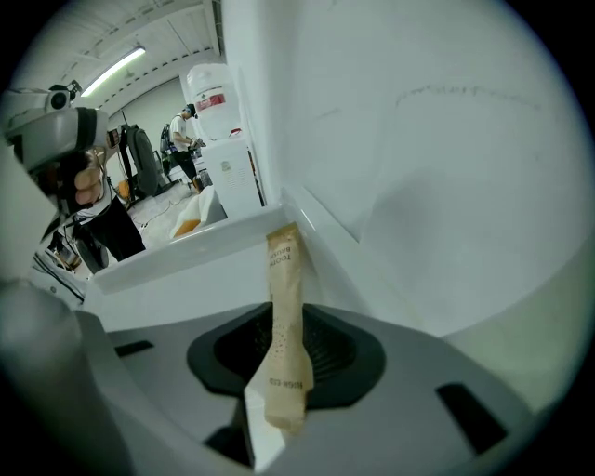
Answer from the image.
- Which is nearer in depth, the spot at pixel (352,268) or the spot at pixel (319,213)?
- The spot at pixel (352,268).
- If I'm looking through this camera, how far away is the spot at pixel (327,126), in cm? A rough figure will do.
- 11 cm.
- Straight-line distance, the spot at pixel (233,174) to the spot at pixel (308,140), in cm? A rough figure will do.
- 76 cm.
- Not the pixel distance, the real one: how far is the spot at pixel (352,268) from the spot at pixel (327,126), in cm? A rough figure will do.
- 12 cm.
